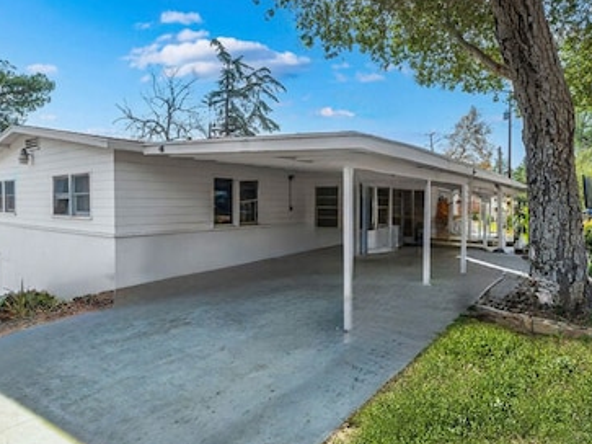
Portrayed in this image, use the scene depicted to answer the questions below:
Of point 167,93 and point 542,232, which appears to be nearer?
point 542,232

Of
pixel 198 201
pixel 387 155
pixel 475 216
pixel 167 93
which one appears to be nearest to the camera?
pixel 387 155

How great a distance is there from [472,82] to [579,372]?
8527mm

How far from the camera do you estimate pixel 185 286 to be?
25.9ft

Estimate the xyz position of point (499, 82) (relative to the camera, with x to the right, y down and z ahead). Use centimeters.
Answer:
(512, -351, 1065)

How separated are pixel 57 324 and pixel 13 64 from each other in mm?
16188

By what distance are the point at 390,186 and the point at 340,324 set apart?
731cm

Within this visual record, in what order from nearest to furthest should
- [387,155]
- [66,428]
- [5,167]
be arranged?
1. [66,428]
2. [387,155]
3. [5,167]

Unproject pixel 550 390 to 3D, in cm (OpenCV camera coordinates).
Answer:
(219, 145, 369)

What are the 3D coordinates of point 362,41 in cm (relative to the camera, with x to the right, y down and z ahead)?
(153, -411, 964)

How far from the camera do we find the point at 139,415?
3.49 metres

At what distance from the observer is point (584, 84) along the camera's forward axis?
9.59 metres

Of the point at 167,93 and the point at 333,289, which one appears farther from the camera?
the point at 167,93

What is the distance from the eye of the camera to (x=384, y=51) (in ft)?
32.9

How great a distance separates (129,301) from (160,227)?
5.64ft

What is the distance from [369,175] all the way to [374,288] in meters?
3.12

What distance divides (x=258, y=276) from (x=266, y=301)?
1968 millimetres

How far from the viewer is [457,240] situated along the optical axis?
591 inches

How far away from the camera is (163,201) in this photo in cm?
817

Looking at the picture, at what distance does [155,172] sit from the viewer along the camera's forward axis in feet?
26.2

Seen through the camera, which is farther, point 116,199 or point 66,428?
point 116,199

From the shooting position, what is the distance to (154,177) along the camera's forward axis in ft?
26.1

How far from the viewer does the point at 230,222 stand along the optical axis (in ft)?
32.0
